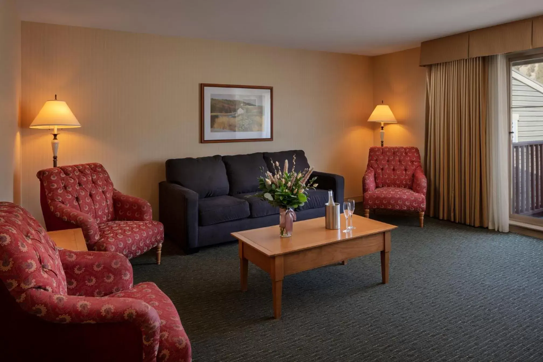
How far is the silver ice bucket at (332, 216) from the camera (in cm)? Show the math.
Opposite edges: (335, 202), (334, 229)
Actual size ~ 21.8 cm
Size in pixels = sqrt((335 - 334)**2 + (229 - 202)**2) = 27 px
Focal length ~ 390 px
Depth = focal length * actual size / size in pixels = 390 * 21.8 / 27 = 314.9 cm
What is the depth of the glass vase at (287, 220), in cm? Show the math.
Opposite edges: (289, 208), (288, 237)
Actual size ~ 21.8 cm
Size in pixels = sqrt((289 - 288)**2 + (237 - 208)**2) = 29 px
Depth = focal length * actual size / size in pixels = 390 * 21.8 / 29 = 293.2 cm
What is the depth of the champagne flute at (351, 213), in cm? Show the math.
Opposite edges: (351, 199), (353, 228)
Actual size ~ 23.4 cm
Size in pixels = sqrt((353 - 351)**2 + (228 - 199)**2) = 29 px
Depth = focal length * actual size / size in pixels = 390 * 23.4 / 29 = 314.7 cm
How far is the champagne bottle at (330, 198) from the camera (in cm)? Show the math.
Opposite edges: (332, 190), (330, 205)
Actual size ~ 12.8 cm
Size in pixels = sqrt((332 - 330)**2 + (205 - 190)**2) = 15 px
Depth = focal length * actual size / size in pixels = 390 * 12.8 / 15 = 332.8 cm
